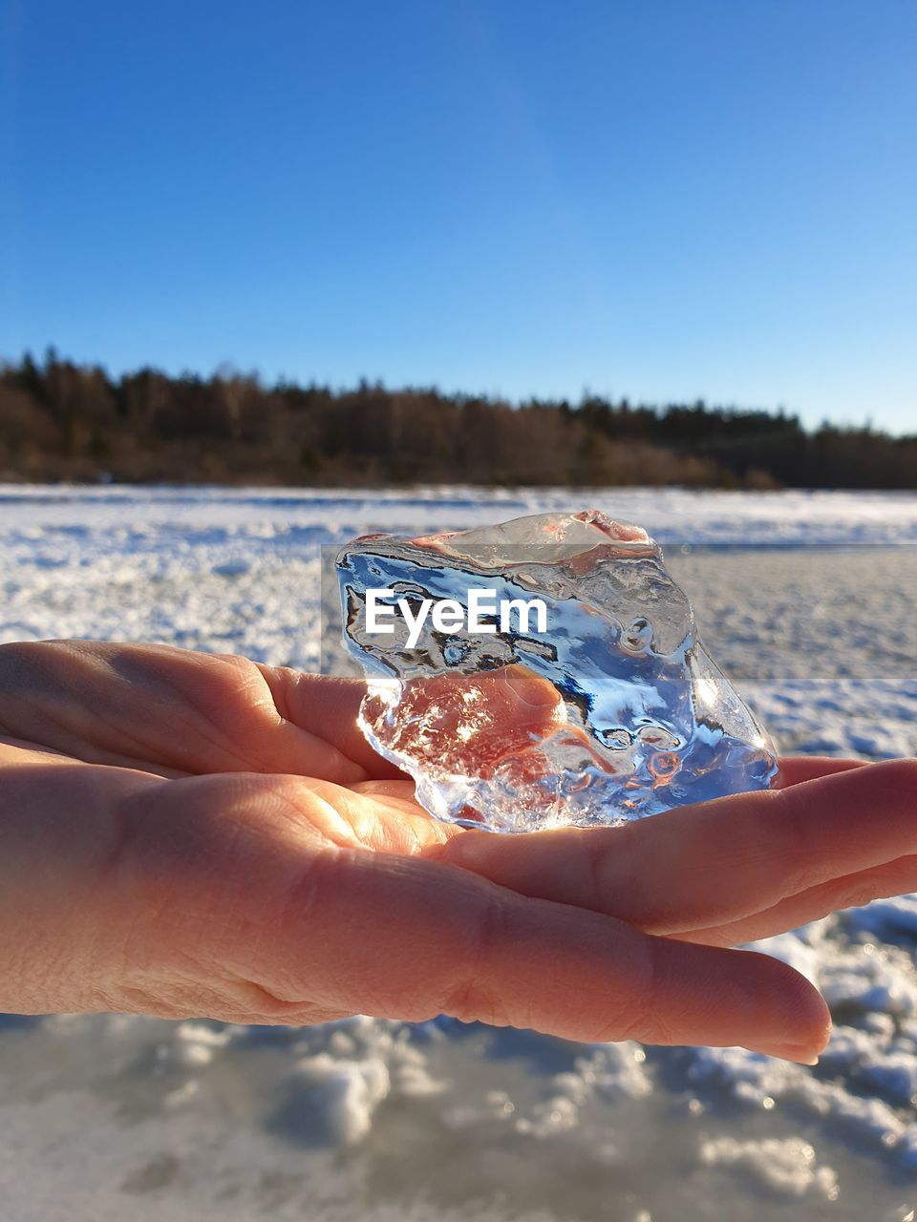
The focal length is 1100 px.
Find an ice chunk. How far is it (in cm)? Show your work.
Position in the image: (543, 675)
Opposite edges: (341, 594), (774, 767)
Apparent span = √((774 − 341)² + (767 − 594)²) = 466 px
Real span ≈ 6.2 cm
Distance from the camera = focal length × real span ÷ apparent span = 1100 × 6.2 ÷ 466 = 14.6 cm
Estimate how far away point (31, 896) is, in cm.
10.4
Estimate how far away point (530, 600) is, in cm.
14.7
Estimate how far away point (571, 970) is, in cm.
9.9
